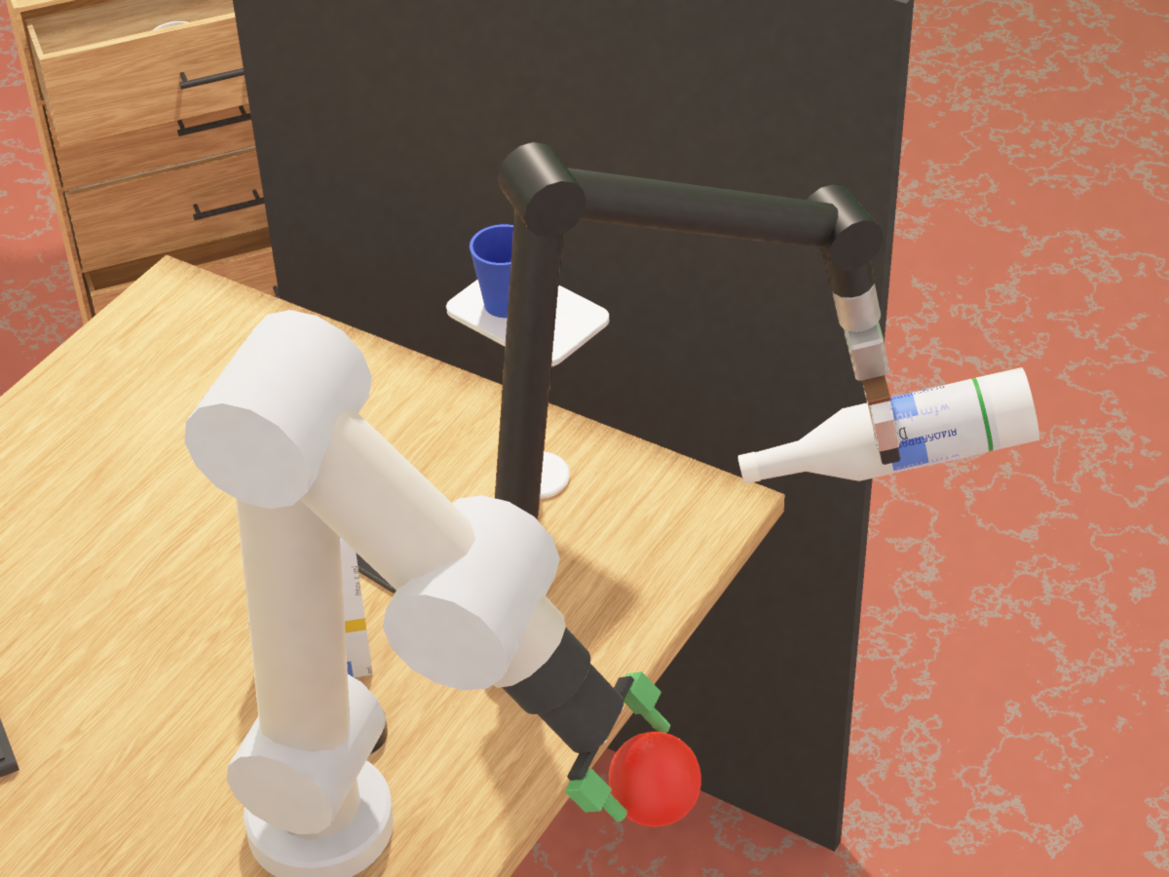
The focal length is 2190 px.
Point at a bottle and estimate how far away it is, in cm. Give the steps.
Location: (919, 429)
Opposite edges: (741, 469), (1033, 403)
Apparent size = √((1033 - 741)² + (469 - 403)²) = 299 px
Actual size ≈ 30.1 cm
Depth = focal length · actual size / apparent size = 2190 · 30.1 / 299 = 220.5 cm
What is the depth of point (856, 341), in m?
2.105
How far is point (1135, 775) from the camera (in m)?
3.217
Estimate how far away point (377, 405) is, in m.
2.527
